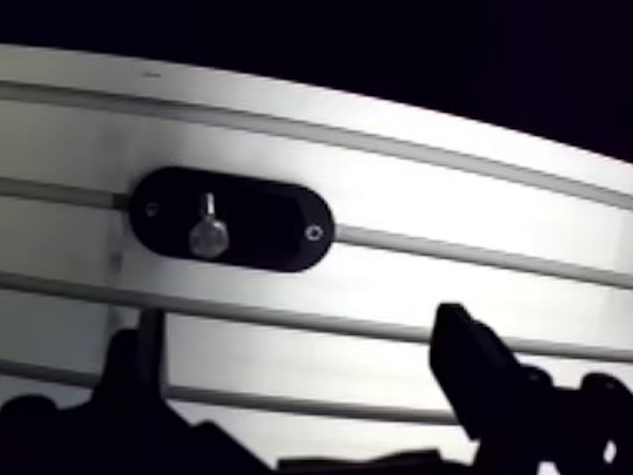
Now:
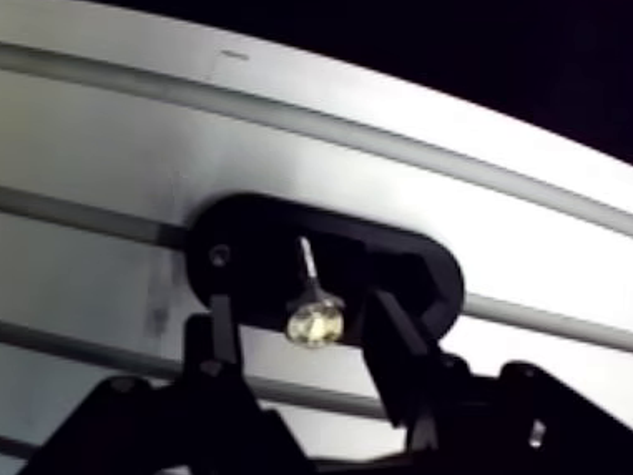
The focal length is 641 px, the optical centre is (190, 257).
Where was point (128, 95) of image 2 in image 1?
[83, 108]
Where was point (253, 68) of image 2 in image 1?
[164, 82]
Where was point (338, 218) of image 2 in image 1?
[234, 178]
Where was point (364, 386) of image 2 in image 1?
[275, 300]
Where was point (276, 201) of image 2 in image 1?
[189, 171]
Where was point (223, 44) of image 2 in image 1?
[144, 68]
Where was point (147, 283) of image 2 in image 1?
[106, 235]
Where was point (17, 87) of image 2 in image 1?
[8, 109]
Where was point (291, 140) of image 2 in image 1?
[199, 128]
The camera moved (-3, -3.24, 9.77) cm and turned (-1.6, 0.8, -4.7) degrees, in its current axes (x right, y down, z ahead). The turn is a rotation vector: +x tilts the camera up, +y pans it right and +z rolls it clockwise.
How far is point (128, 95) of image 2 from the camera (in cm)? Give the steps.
Match in image 1: (83, 108)
Lens distortion: small
Corrected for the turn = (83, 108) rotated by (1.6, -0.8, 4.7) degrees = (86, 80)
Disparity in x = 86 - 128 = -42 px
Pixels from centre = 86 - 190 = -104 px
Depth = (focal length · move right - pixels from centre · move ahead) / disparity = (641 · (-3) - (-104) · 9.77) / (-42) = (-1923 - (-1016.08)) / (-42) = -906.92 / (-42) = 21.6 cm
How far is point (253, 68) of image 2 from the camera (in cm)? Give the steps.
Match in image 1: (164, 82)
Lens distortion: too large to triangulate
Depth ≈ 21.0 cm
